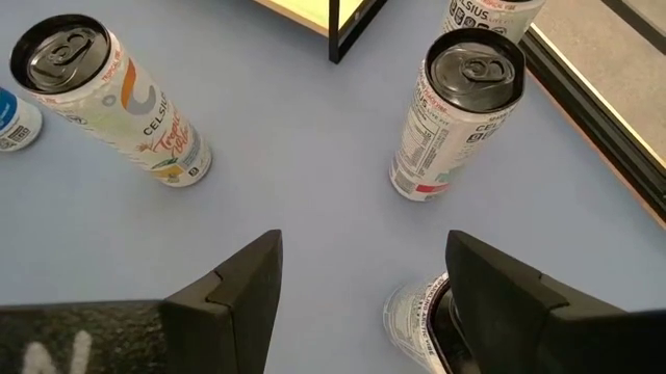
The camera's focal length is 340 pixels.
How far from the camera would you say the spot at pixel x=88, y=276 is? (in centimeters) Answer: 29.6 centimeters
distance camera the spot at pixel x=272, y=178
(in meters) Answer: 0.325 meters
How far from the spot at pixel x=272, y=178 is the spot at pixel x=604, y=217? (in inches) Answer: 12.2 inches
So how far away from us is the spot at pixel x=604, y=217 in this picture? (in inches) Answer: 12.2 inches
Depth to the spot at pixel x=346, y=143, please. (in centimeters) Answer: 33.5 centimeters
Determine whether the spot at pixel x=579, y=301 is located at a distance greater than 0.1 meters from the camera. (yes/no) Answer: No
